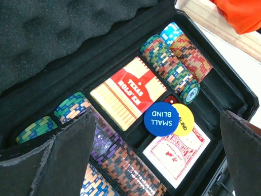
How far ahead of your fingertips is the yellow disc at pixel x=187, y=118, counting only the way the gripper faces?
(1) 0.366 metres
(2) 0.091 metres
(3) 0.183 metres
2
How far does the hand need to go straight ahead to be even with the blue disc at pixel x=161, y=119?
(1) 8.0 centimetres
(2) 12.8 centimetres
1
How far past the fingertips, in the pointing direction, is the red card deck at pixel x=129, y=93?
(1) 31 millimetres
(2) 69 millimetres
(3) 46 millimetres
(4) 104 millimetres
4
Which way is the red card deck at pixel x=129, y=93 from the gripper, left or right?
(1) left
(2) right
1
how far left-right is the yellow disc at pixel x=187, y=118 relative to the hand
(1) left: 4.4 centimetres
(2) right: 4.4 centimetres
2
